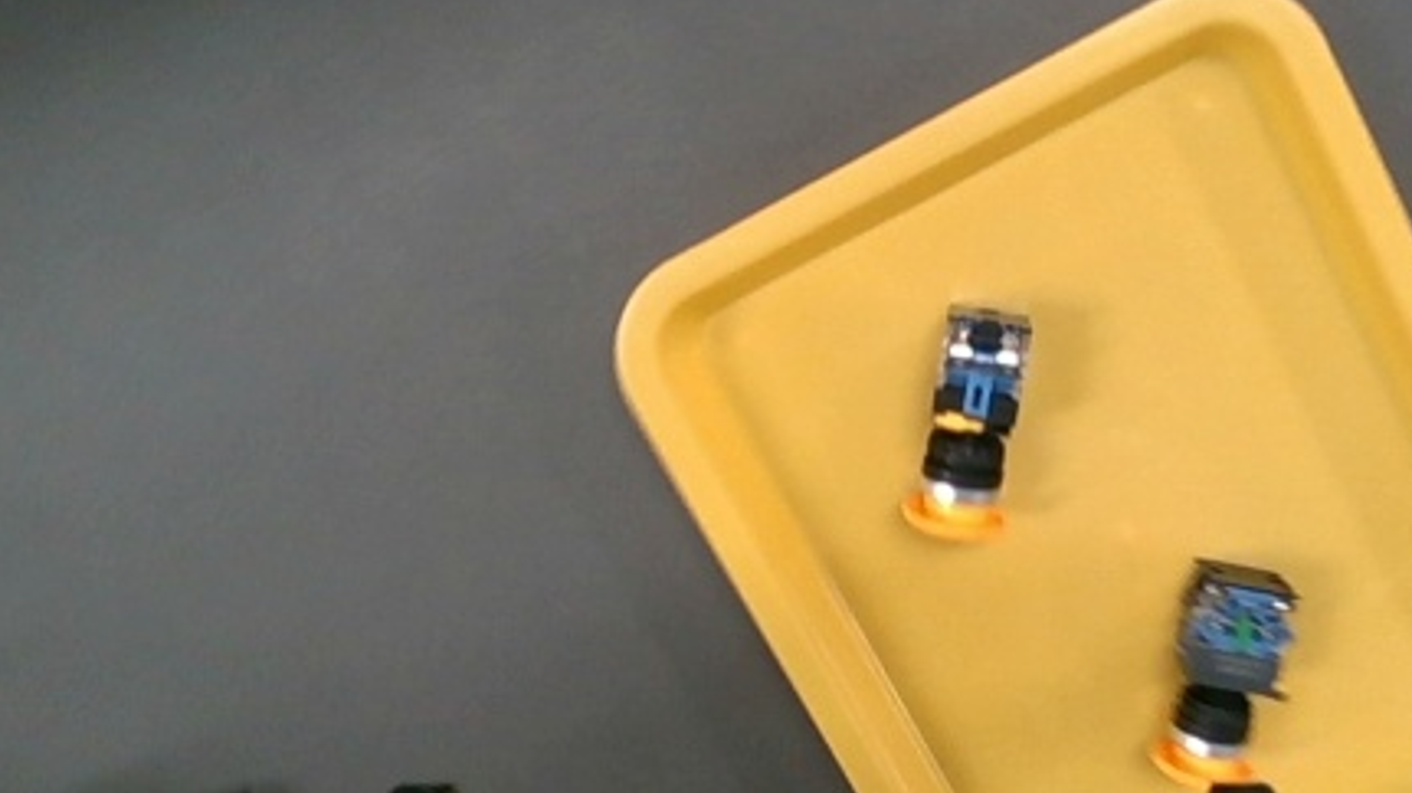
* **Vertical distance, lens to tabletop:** 46.4 cm
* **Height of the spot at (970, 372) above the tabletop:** 3.9 cm
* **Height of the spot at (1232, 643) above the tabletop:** 3.3 cm
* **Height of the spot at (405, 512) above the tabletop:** 0.0 cm
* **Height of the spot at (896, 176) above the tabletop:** 2.3 cm
